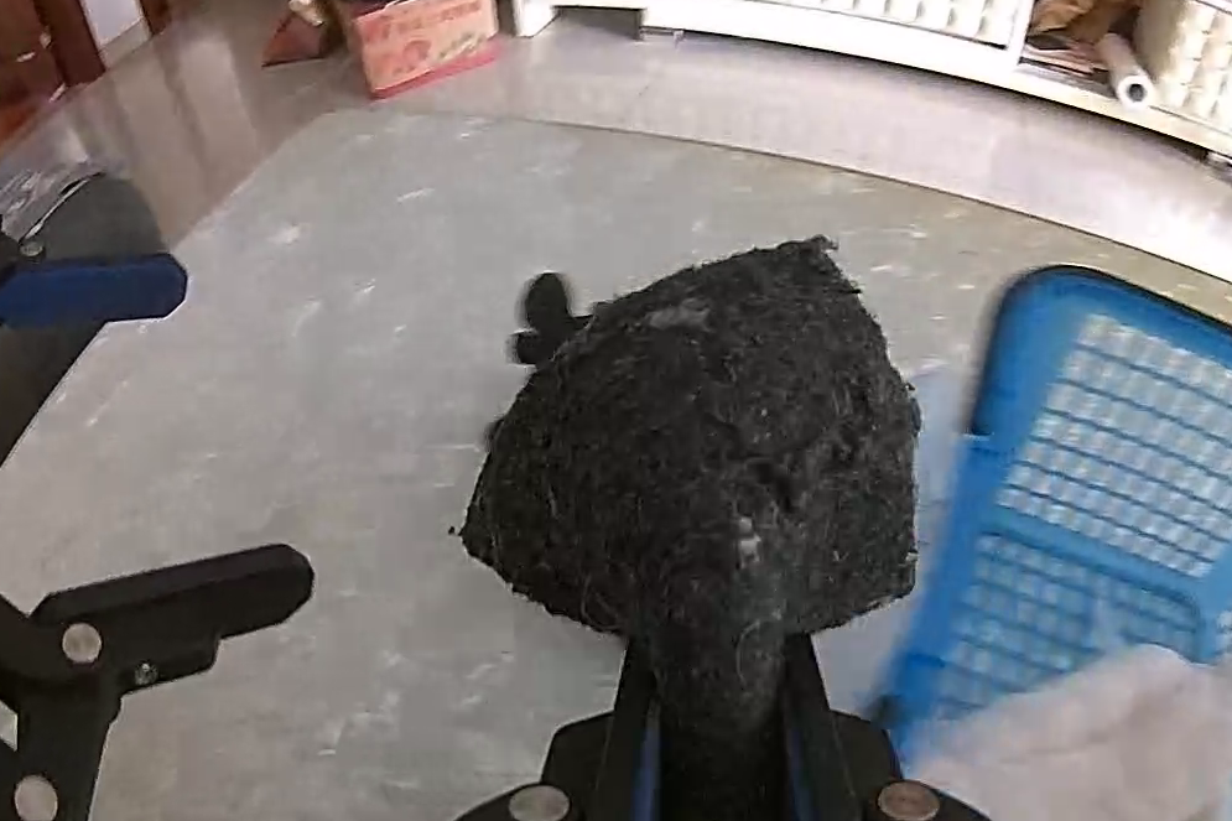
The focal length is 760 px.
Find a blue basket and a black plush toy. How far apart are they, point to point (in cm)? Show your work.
Blue basket: at (1162, 477), depth ≈ 27.8 cm
Black plush toy: at (695, 477), depth ≈ 10.2 cm
Gap in the image plane ≈ 18.9 cm
Depth gap = 27.8 - 10.2 = 17.6 cm
Distance = √(gap in the image plane² + depth gap²) = √(18.9² + 17.6²) = 25.8 cm
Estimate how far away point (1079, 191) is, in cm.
125.4
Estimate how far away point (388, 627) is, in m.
0.294
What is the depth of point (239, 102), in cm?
156.3
